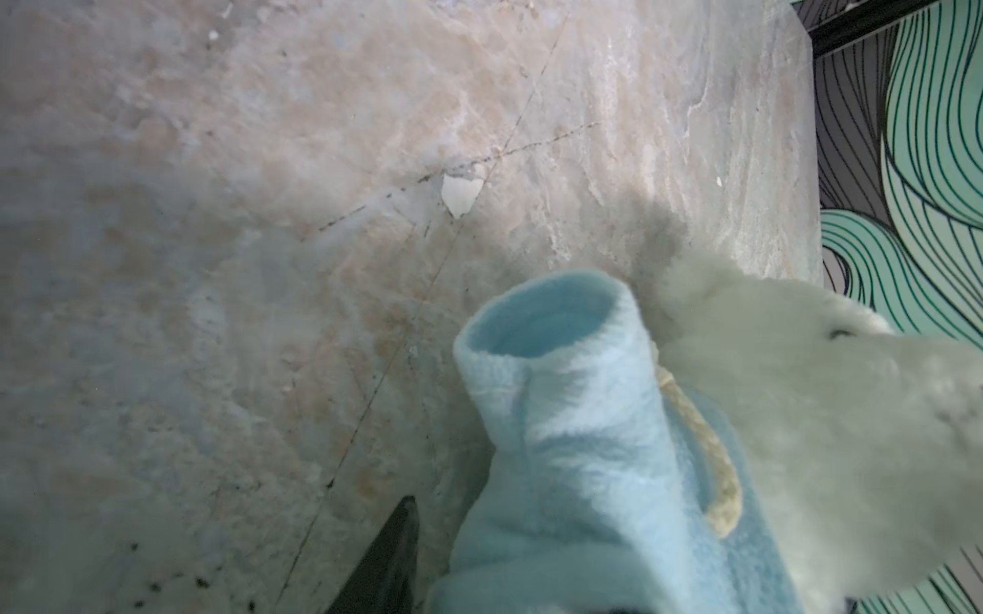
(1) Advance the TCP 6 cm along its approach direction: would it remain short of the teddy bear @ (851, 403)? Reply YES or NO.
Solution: NO
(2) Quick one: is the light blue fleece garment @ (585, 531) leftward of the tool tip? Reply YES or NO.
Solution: NO
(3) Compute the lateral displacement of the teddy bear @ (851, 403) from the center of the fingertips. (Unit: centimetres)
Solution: I'd say 12.2 cm right.
